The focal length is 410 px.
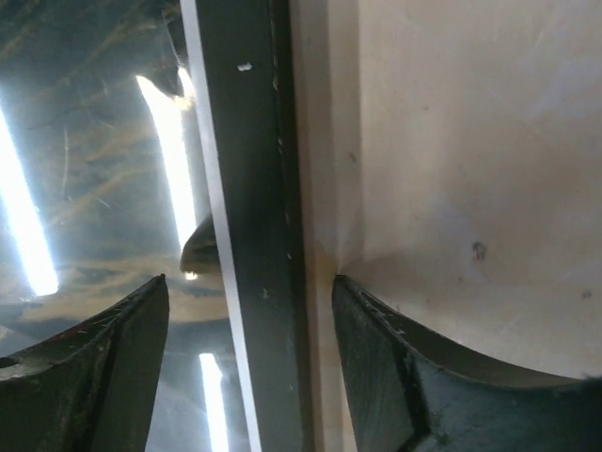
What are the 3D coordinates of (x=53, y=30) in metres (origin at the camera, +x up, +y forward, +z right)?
(0.071, 0.139, -0.090)

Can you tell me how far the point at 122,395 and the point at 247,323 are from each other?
7.5 centimetres

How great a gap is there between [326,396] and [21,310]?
16.5 cm

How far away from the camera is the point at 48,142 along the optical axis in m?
0.16

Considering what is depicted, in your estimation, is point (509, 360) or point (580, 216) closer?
point (580, 216)

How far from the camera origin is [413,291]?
0.13 meters

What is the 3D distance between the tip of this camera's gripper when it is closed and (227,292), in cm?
1.9

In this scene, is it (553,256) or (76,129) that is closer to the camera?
(553,256)

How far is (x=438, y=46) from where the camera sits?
10.0 cm

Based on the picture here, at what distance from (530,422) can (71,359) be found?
0.238ft

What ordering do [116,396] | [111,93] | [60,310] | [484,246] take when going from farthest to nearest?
[60,310], [111,93], [484,246], [116,396]

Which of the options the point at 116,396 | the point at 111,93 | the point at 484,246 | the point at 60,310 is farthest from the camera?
the point at 60,310

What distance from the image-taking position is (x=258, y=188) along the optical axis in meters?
0.14

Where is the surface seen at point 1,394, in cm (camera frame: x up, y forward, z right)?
(-2.1, 4.7, -3.8)

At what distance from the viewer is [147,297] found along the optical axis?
0.376 feet

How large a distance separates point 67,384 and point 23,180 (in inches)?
5.63

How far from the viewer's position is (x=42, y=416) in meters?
0.06

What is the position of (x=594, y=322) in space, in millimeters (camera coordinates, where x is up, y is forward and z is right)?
(-24, 107, 73)

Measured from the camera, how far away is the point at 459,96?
102 millimetres

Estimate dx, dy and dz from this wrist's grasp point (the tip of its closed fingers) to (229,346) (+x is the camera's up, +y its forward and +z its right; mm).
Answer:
(-30, 25, -13)

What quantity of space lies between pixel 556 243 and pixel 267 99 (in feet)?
0.28

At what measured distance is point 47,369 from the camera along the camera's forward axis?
64 mm

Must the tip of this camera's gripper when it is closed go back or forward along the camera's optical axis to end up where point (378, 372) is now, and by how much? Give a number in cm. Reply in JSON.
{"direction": "back", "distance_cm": 5.0}

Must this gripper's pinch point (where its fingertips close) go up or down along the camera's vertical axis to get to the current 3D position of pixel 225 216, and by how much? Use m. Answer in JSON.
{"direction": "up", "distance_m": 0.025}

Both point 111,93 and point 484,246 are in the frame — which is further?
point 111,93

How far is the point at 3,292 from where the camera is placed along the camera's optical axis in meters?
0.20

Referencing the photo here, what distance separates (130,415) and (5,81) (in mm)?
140
